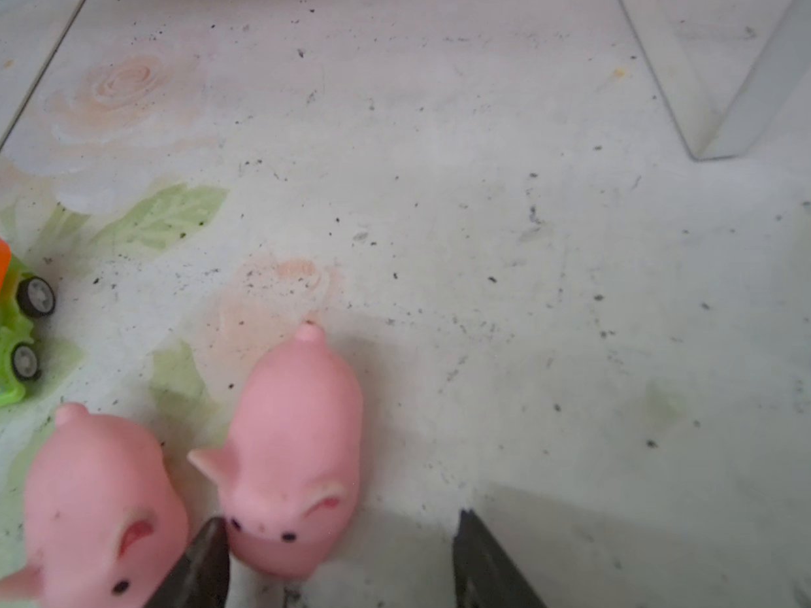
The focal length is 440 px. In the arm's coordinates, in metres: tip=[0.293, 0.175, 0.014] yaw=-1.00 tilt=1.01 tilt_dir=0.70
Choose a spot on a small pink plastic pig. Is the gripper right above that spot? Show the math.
Small pink plastic pig: at (102, 506)
Where the gripper would land: (335, 540)
Offset right in the picture ~ -0.048 m
Offset up in the picture ~ 0.006 m
Picture right, in the arm's axes = (cos(yaw), sin(yaw)) = (cos(-1.00), sin(-1.00)) = (0.540, -0.841)
Picture up, in the arm's axes = (-sin(yaw), cos(yaw)) = (0.841, 0.540)
Move = offset right * picture right + offset up * picture up = -0.048 * (0.540, -0.841) + 0.006 * (0.841, 0.540) = (-0.021, 0.044) m
New position = tip + move = (0.293, 0.175) + (-0.021, 0.044) = (0.272, 0.219) m
Length of the move = sqrt((-0.021)**2 + 0.044**2) = 0.049 m
Lined up (within 0.02 m)? 0.049 >= 0.02, so no
